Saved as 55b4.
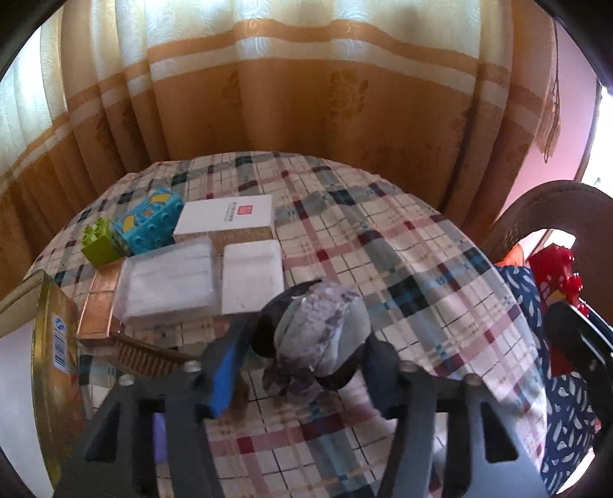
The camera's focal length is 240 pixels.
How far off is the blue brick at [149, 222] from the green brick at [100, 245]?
Approximately 5.4 centimeters
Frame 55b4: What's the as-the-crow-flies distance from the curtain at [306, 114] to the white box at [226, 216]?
Approximately 27.5 centimeters
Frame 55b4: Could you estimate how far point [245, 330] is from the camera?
Approximately 9.8 centimeters
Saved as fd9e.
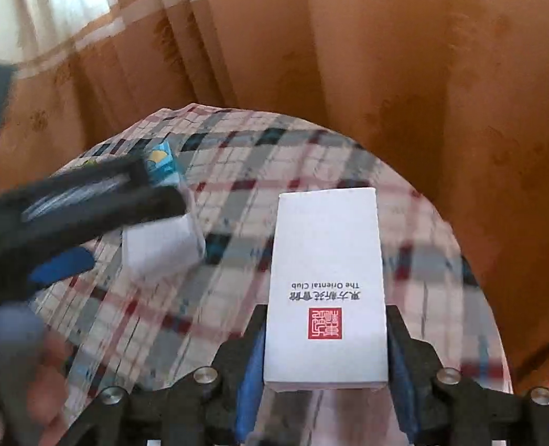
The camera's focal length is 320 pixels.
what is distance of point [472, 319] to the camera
Approximately 11.8 centimeters
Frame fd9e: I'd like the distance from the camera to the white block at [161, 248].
Approximately 18.3 centimeters
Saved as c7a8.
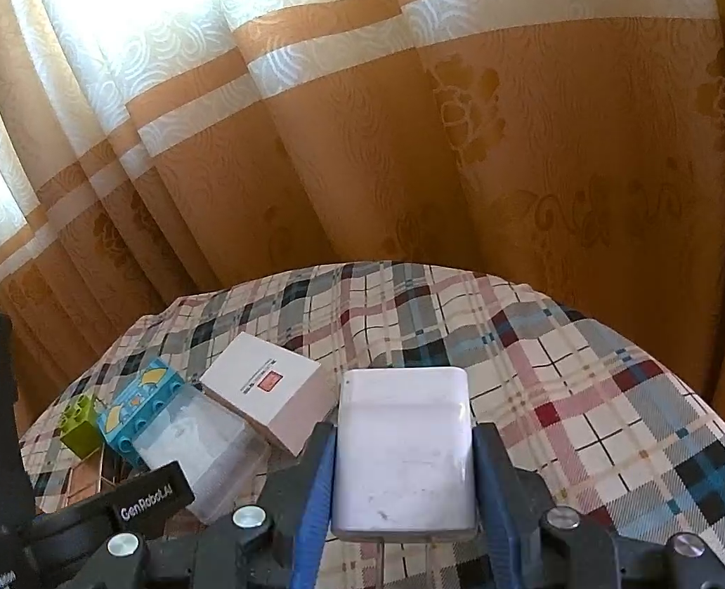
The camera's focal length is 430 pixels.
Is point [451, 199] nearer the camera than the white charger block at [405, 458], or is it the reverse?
The white charger block at [405, 458]
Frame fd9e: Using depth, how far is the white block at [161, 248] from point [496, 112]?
Approximately 25.9 centimeters
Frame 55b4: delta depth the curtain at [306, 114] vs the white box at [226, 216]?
Approximately 16.6 centimeters
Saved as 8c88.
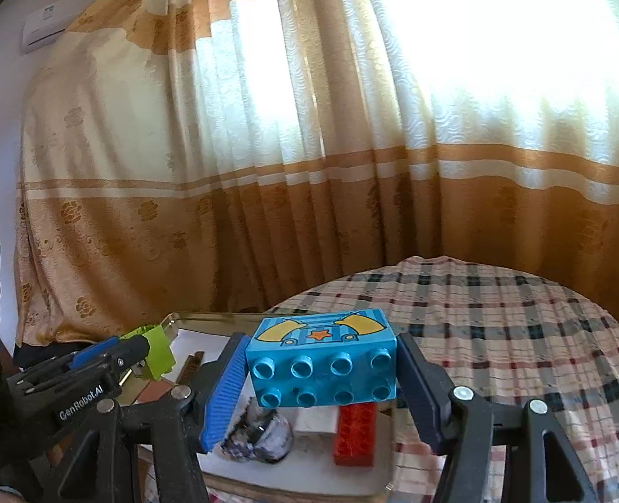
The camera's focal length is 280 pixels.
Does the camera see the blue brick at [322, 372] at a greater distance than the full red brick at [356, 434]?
Nope
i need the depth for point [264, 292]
Approximately 124.9 centimeters
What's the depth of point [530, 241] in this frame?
Approximately 37.2 centimeters
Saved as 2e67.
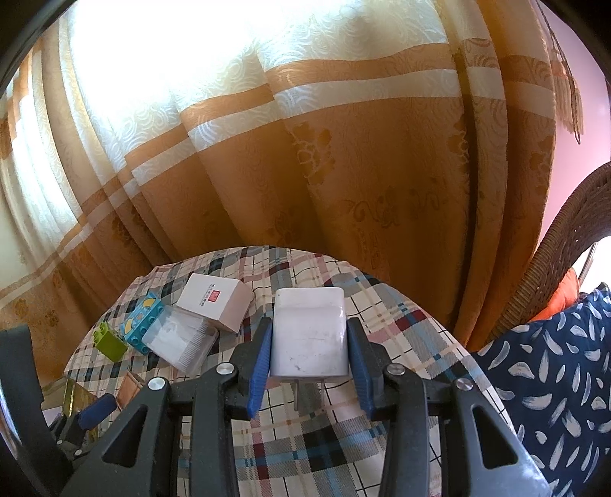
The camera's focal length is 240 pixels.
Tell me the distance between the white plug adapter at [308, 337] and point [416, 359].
Approximately 6.7 centimeters
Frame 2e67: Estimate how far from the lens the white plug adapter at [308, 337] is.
Approximately 10.7 centimeters
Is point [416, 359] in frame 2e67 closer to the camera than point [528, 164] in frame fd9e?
Yep
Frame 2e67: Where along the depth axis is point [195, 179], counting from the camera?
Approximately 36.5 centimeters
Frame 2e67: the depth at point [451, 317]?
Approximately 38.2 centimeters
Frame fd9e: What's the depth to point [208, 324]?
Approximately 16.7 centimeters
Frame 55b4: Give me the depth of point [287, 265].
Approximately 16.6 centimeters
